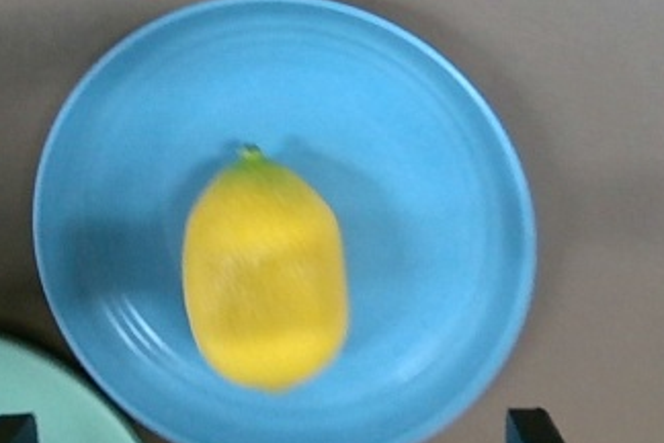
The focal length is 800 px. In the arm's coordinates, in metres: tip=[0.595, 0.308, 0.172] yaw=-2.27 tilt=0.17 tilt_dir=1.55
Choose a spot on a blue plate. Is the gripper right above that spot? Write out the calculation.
Blue plate: pixel (433, 173)
Where the gripper would land: (347, 194)
Error right in the picture ≈ 0.034 m
Error up in the picture ≈ 0.009 m
Picture right, in the arm's axes = (cos(yaw), sin(yaw)) = (cos(-2.27), sin(-2.27)) = (-0.644, -0.765)
Picture up, in the arm's axes = (-sin(yaw), cos(yaw)) = (0.765, -0.644)
Move = error right × picture right + error up × picture up = 0.034 × (-0.644, -0.765) + 0.009 × (0.765, -0.644) = (-0.015, -0.032) m
Goal = tip + move = (0.595, 0.308) + (-0.015, -0.032) = (0.580, 0.276) m
Distance to move = √((-0.015)² + (-0.032)²) = 0.035 m
Lined up (within 0.02 m)? 0.035 ≥ 0.02, so no
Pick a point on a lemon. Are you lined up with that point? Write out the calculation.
Lemon: pixel (265, 275)
Where the gripper would land: (347, 194)
Error right in the picture ≈ -0.025 m
Error up in the picture ≈ -0.016 m
Picture right, in the arm's axes = (cos(yaw), sin(yaw)) = (cos(-2.27), sin(-2.27)) = (-0.644, -0.765)
Picture up, in the arm's axes = (-sin(yaw), cos(yaw)) = (0.765, -0.644)
Move = error right × picture right + error up × picture up = -0.025 × (-0.644, -0.765) + (-0.016) × (0.765, -0.644) = (0.004, 0.029) m
Goal = tip + move = (0.595, 0.308) + (0.004, 0.029) = (0.599, 0.337) m
Distance to move = √(0.004² + 0.029²) = 0.029 m
Lined up (within 0.02 m)? 0.029 ≥ 0.02, so no
